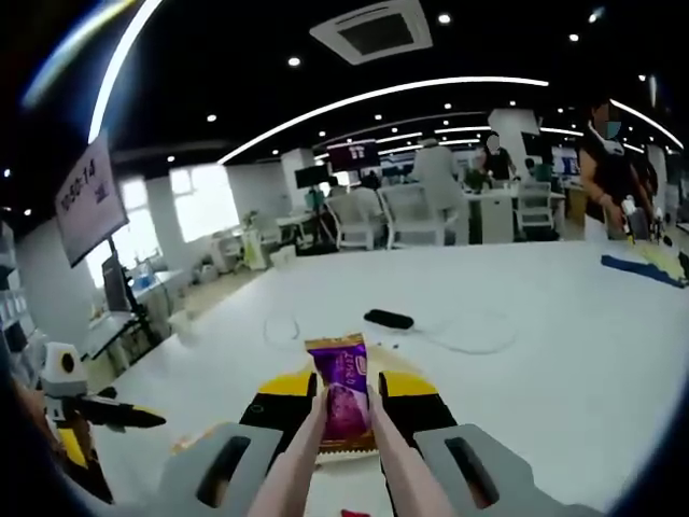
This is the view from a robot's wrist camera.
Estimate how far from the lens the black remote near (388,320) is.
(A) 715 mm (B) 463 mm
B
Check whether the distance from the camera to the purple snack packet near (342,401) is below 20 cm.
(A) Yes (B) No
A
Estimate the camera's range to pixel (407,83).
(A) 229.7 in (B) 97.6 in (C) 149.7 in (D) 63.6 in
B
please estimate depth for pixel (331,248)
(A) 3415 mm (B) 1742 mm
A
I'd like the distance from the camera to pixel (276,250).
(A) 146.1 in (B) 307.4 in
A
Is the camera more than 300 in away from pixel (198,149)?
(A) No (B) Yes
A
